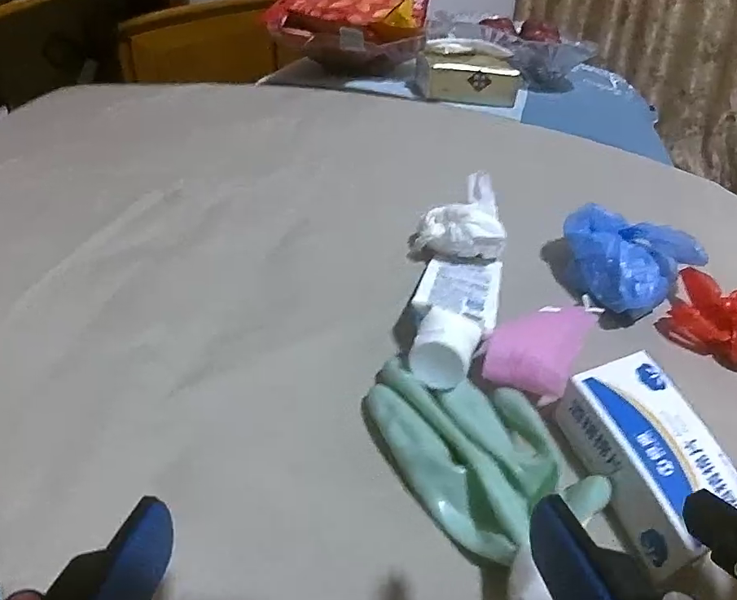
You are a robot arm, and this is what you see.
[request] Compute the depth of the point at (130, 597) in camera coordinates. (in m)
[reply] About 0.076 metres
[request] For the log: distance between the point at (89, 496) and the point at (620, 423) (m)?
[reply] About 0.239 metres
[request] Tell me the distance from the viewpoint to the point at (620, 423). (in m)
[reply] About 0.195 metres
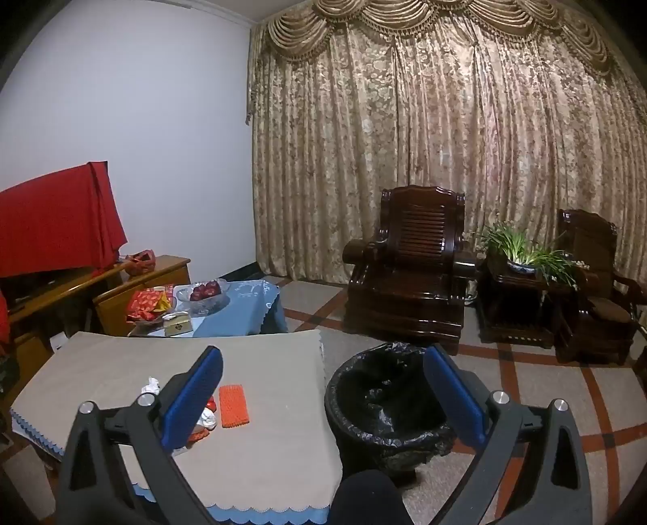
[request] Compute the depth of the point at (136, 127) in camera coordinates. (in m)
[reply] About 1.332 metres
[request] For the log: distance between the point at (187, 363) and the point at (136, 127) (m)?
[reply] About 1.982 metres
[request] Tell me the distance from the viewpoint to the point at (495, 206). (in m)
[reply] About 1.588 metres
